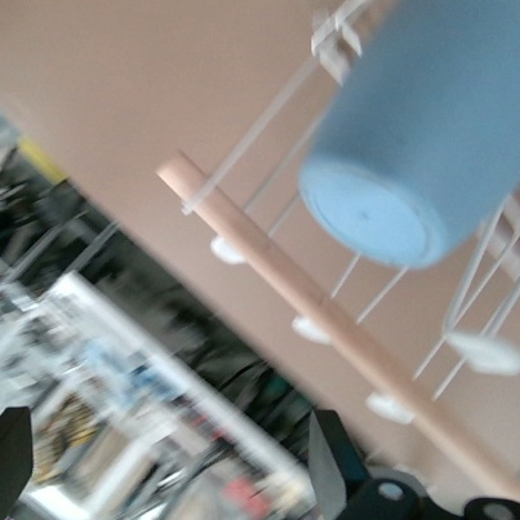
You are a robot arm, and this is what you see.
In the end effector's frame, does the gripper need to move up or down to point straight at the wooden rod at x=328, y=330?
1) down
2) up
2)
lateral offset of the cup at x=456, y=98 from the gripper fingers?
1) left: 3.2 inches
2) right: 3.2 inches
2)
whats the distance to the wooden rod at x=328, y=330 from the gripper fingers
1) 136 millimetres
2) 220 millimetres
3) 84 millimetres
3)
